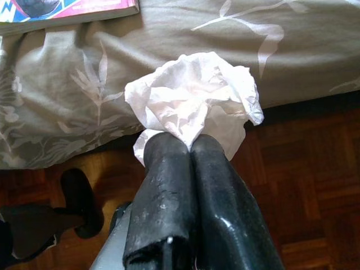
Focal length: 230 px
As the crow flies, the crumpled white tissue near (193, 98) to the wooden parquet floor near (315, 169) is 70.8 cm.
The distance from the spot at pixel (76, 146) to the spot at pixel (283, 242) is 64.8 cm.
From the camera's viewpoint, the farther of the wooden parquet floor near (315, 169) and the crumpled white tissue near (193, 98) is the wooden parquet floor.
From the viewpoint of this photo, the spot at pixel (76, 146) is 33.4 cm away.
Relative to the camera, the spot at pixel (323, 39) sits at a depth of 25.0 cm.
The camera is separated from the spot at pixel (168, 82) by 10.9 cm.
Between the spot at pixel (251, 163) and the spot at pixel (315, 81), the one closer to the camera is the spot at pixel (315, 81).
